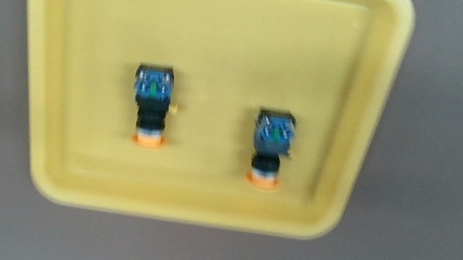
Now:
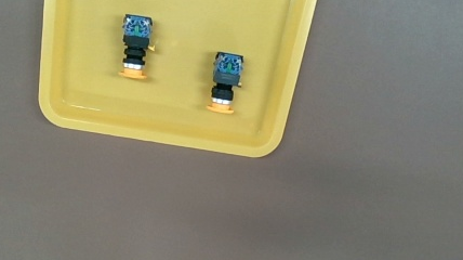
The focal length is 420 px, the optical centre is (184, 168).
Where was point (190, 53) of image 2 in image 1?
[225, 110]
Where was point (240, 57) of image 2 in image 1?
[291, 119]
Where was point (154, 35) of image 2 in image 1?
[176, 89]
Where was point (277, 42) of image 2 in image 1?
[342, 95]
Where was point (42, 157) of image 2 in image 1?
[43, 226]
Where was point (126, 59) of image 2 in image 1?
[140, 122]
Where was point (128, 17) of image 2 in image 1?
[141, 71]
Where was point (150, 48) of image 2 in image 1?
[172, 109]
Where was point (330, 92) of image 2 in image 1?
[408, 156]
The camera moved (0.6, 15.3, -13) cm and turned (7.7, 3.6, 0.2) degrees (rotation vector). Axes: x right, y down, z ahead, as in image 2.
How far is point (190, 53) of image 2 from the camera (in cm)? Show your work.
In image 1: (225, 110)
Lens distortion: small
Corrected for the turn = (225, 110) rotated by (-7.7, -3.6, -0.2) degrees = (198, 167)
Parallax in y = 167 - 53 = 114 px
Pixels from centre = 167 - 168 = -1 px
Depth = (focal length * move down - pixels from centre * move ahead) / parallax = (420 * 15.3 - (-1) * (-13)) / 114 = (6426 - 13) / 114 = 6413 / 114 = 56.3 cm
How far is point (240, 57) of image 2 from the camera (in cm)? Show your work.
In image 1: (291, 119)
Lens distortion: small
Corrected for the turn = (291, 119) rotated by (-7.7, -3.6, -0.2) degrees = (263, 176)
Parallax in y = 176 - 57 = 119 px
Pixels from centre = 176 - 168 = 8 px
Depth = (focal length * move down - pixels from centre * move ahead) / parallax = (420 * 15.3 - 8 * (-13)) / 119 = (6426 - (-104)) / 119 = 6530 / 119 = 54.9 cm
